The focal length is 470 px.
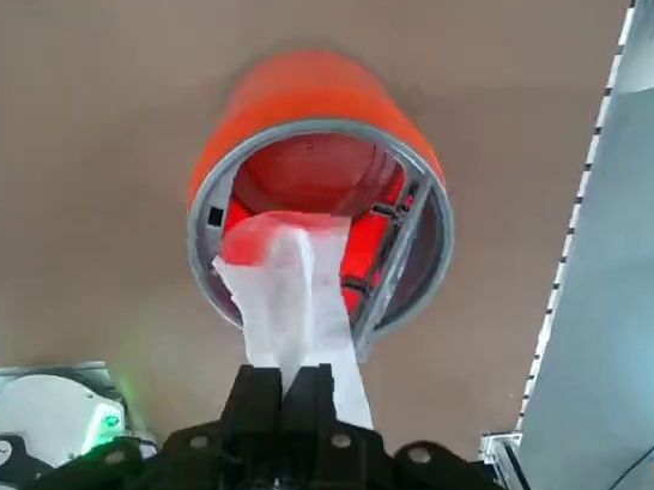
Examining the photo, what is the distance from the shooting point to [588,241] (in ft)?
4.632

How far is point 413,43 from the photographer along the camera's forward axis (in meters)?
0.425

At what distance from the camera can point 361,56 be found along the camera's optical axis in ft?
1.401

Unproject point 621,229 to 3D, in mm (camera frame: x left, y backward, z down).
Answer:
(-881, -1402, -47)

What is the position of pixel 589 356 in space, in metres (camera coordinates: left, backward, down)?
(-0.931, -1.656, 0.396)

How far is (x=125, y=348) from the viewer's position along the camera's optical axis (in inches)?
22.71

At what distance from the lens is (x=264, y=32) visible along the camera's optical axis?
41.1 centimetres

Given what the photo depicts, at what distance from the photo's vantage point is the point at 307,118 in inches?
10.12

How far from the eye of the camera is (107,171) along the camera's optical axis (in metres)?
0.463

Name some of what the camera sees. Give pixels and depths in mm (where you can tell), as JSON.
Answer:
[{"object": "orange bin", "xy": [316, 107], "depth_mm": 264}, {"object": "white tissue", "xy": [294, 298]}]

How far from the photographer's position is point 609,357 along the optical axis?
5.473 feet

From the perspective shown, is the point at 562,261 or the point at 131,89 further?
the point at 562,261

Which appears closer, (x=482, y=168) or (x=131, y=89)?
(x=131, y=89)

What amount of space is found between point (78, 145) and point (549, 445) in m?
2.062

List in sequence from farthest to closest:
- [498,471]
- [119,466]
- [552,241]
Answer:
[498,471] > [552,241] > [119,466]

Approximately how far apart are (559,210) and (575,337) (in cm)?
128.1

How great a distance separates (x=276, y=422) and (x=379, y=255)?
205 millimetres

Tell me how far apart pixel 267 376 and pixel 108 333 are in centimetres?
50.4
